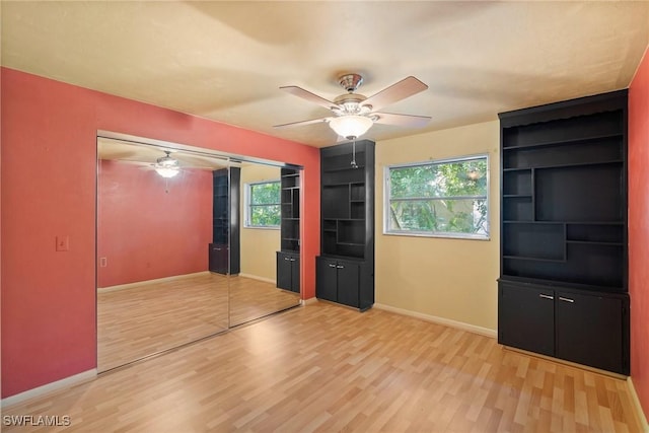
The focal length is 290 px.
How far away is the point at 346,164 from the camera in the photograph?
4.75m

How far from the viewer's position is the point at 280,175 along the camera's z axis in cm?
484

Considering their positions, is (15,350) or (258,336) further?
(258,336)

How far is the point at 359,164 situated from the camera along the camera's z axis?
459cm

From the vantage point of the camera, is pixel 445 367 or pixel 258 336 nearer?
pixel 445 367

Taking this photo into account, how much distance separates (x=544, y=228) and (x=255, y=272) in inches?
158

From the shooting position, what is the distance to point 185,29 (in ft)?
5.68

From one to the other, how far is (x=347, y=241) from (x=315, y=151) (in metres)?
1.62

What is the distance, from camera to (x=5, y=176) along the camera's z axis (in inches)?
86.2

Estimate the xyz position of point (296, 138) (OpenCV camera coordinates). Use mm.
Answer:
(-413, -1156, 4301)

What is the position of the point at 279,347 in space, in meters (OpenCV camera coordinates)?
(-0.50, 1.44, 3.20)

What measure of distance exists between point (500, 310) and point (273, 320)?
2.80 meters

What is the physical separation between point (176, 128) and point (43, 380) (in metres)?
2.50

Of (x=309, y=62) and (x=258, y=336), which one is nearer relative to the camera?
(x=309, y=62)

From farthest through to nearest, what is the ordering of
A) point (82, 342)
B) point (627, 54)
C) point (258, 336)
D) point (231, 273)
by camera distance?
point (231, 273) → point (258, 336) → point (82, 342) → point (627, 54)

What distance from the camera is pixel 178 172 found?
4.00 metres

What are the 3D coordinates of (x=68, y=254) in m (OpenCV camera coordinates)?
(-2.18, 0.32, 2.47)

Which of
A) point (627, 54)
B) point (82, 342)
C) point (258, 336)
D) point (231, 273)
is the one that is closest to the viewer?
point (627, 54)

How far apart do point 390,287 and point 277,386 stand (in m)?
2.42

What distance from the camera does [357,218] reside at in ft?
15.4

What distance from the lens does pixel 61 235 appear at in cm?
244

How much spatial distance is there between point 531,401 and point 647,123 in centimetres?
219

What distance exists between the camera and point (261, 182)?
4.75 m
